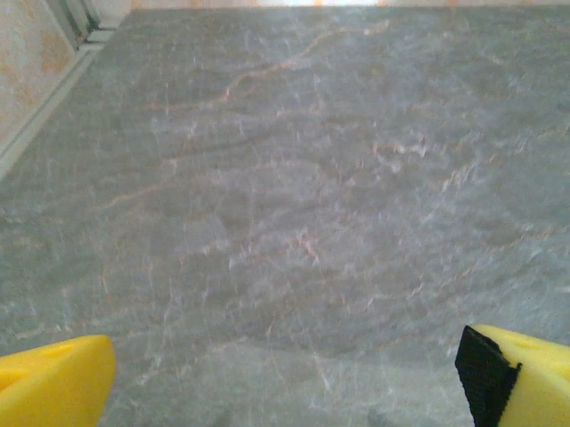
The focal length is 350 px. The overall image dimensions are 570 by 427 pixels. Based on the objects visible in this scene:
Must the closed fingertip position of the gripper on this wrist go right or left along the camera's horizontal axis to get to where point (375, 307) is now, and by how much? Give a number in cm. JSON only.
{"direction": "right", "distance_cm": 4.7}

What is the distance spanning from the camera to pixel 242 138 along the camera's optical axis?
26.0 centimetres

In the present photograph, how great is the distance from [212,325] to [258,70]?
0.228 metres

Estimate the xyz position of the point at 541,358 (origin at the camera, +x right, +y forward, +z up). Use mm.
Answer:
(53, 70, -29)

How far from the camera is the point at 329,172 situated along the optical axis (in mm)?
235

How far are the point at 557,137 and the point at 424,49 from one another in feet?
0.447

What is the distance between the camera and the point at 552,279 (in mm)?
182

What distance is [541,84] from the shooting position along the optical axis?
277 millimetres

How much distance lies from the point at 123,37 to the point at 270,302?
33.3 centimetres

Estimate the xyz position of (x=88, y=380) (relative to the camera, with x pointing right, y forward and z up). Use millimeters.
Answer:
(-46, 83, -40)

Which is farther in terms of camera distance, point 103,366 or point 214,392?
point 214,392

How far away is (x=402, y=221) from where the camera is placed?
8.21 inches

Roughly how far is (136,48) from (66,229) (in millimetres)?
217

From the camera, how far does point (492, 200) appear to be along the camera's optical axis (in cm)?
21.4

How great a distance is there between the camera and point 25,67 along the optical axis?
0.368 m

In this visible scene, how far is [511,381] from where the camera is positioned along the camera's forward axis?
73mm

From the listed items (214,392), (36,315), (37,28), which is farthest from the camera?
(37,28)

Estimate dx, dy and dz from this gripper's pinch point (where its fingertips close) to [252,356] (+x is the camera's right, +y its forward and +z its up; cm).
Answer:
(-1.5, 7.5, -3.4)

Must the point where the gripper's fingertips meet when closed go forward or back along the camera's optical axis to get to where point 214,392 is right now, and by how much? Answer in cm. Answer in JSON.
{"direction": "forward", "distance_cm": 6.7}

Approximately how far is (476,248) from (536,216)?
4.6cm

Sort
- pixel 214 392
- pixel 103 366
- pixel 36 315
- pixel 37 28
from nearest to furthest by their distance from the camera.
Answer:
1. pixel 103 366
2. pixel 214 392
3. pixel 36 315
4. pixel 37 28

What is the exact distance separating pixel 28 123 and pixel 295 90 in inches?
9.25

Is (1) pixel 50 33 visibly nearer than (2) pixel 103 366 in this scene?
No

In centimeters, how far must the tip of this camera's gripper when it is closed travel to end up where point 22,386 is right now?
5.7

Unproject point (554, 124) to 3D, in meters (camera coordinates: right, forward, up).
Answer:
(0.197, 0.249, 0.065)

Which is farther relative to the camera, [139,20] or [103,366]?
[139,20]

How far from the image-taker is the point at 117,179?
9.58 inches
